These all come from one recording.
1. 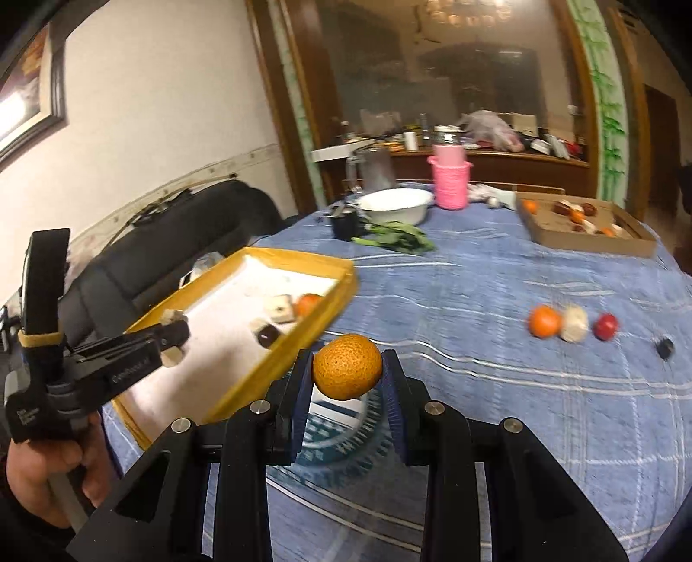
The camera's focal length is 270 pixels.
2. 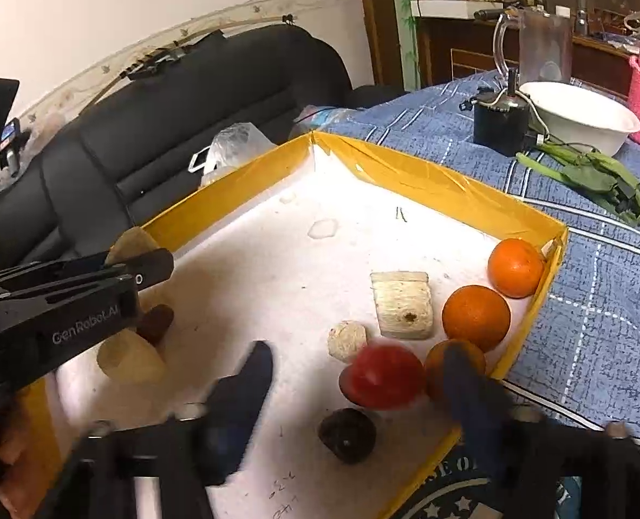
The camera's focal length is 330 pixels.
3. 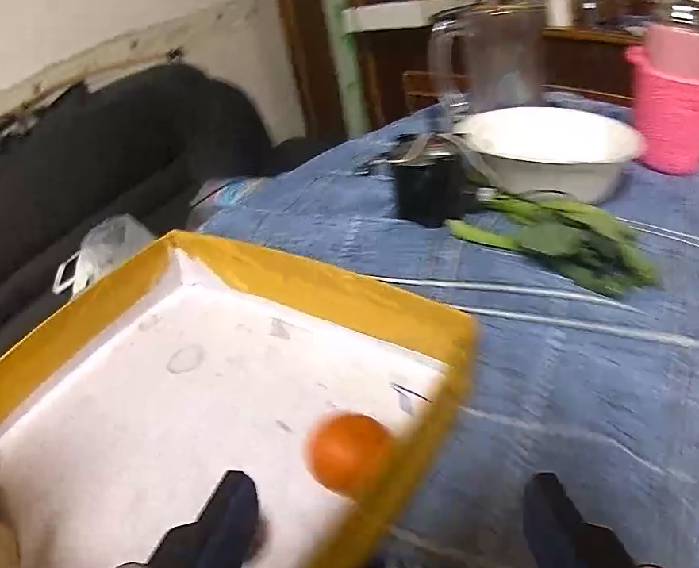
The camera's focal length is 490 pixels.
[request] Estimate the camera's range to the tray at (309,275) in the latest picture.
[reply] 268 mm.
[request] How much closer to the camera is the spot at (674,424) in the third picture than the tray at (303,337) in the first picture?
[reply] 84 mm.
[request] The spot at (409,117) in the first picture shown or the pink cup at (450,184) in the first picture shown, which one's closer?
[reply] The pink cup at (450,184) in the first picture shown.
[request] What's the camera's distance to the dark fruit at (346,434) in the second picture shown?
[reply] 128 mm.
